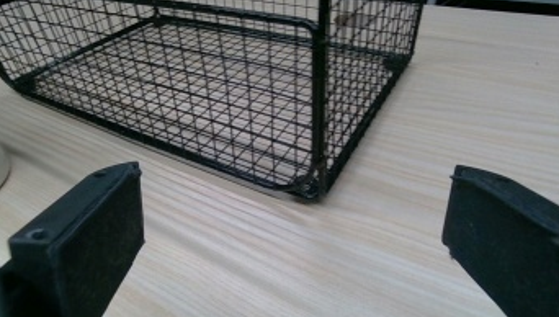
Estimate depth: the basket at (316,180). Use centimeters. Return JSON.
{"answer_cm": 21}
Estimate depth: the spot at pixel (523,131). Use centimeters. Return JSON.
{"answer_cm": 25}
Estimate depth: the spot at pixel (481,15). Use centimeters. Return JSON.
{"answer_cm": 41}
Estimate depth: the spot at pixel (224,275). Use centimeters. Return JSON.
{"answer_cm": 17}
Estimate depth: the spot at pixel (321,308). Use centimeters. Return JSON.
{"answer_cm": 16}
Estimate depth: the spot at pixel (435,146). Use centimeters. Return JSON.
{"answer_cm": 24}
